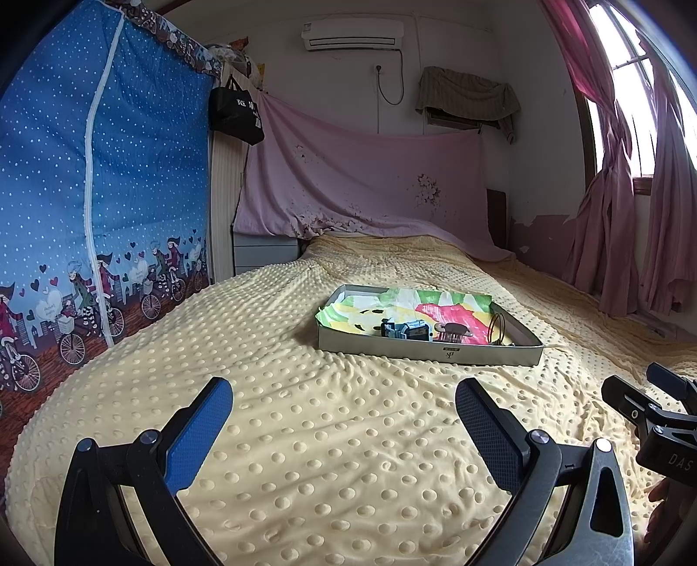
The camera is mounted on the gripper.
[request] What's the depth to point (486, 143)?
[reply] 1.57 m
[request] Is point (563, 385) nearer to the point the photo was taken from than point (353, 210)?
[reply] yep
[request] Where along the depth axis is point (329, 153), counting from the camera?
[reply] 1.65 m
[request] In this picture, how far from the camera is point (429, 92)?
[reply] 1.41 m
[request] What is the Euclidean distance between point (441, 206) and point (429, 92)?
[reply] 0.89 m
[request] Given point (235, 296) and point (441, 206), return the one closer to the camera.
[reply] point (235, 296)
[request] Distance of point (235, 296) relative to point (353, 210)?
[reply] 1.23 m
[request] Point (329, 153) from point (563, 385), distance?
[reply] 1.85 m
